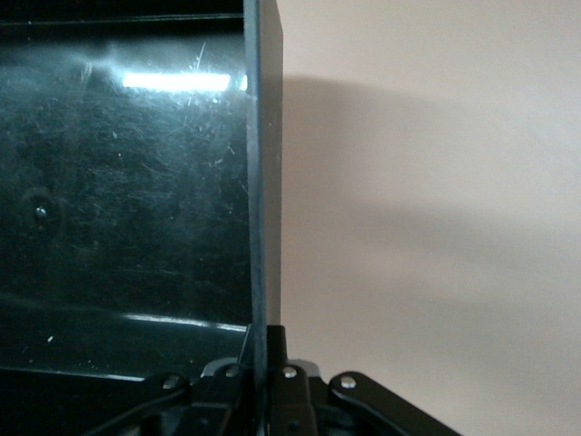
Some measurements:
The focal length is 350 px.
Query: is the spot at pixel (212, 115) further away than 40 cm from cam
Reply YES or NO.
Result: NO.
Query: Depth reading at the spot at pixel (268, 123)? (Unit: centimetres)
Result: 11.2
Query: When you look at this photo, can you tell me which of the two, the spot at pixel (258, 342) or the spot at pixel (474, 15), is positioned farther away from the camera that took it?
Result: spot at pixel (474, 15)
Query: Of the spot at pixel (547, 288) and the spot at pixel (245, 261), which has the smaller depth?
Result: spot at pixel (245, 261)
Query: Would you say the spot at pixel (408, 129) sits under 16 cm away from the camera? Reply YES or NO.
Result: NO.
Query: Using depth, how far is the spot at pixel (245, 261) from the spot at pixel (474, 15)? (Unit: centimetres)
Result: 23.1
